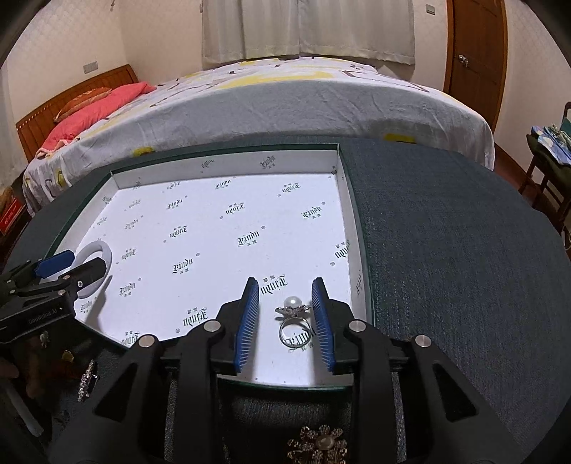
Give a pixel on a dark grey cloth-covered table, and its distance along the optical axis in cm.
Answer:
(464,250), 15.2 cm

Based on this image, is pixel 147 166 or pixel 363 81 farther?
pixel 363 81

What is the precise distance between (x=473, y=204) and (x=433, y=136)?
224 millimetres

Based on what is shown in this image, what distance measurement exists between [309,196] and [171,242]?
0.443 ft

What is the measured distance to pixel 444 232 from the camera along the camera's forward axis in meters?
0.170

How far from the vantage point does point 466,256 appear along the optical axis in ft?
0.482

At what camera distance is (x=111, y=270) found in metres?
0.162

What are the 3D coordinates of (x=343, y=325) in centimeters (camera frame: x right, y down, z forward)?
(2.4, 3.9, 8.2)

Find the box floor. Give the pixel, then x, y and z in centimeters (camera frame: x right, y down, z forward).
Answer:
[228, 196], at (-5.8, -3.4, 21.7)

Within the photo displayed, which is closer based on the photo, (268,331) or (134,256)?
(268,331)

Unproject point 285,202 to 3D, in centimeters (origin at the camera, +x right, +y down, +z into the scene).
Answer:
(0.0, -2.6, 20.3)

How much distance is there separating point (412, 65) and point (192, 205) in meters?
1.963

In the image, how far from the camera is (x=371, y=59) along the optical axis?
1.195m

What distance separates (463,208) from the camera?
0.191m

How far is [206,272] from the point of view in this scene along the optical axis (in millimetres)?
157

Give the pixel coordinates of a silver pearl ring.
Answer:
(294, 323)

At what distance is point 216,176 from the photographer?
0.245 metres

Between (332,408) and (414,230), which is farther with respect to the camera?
(414,230)

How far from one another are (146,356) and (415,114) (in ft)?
1.569

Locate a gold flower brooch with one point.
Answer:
[321, 444]

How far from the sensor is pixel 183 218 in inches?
7.96
